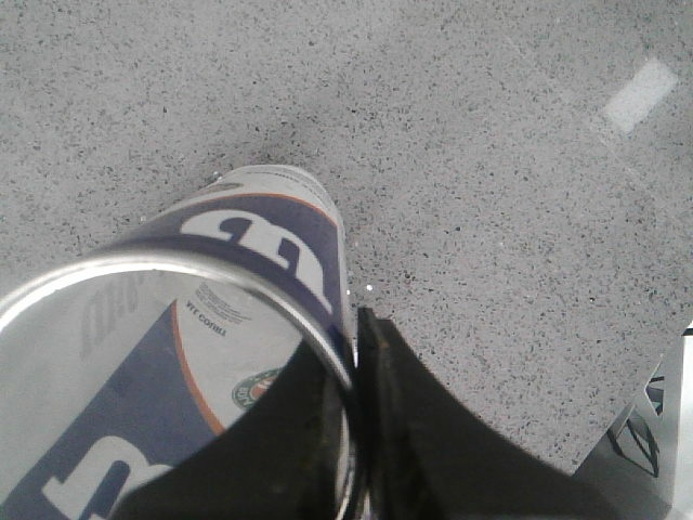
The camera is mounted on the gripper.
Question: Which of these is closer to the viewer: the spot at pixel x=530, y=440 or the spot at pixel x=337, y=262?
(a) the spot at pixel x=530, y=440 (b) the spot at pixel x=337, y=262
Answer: b

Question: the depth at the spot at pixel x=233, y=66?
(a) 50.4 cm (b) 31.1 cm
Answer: b

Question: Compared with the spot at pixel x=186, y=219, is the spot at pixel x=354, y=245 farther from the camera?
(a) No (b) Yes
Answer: b

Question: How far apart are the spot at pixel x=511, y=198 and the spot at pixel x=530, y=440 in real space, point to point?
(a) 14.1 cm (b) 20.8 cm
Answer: a

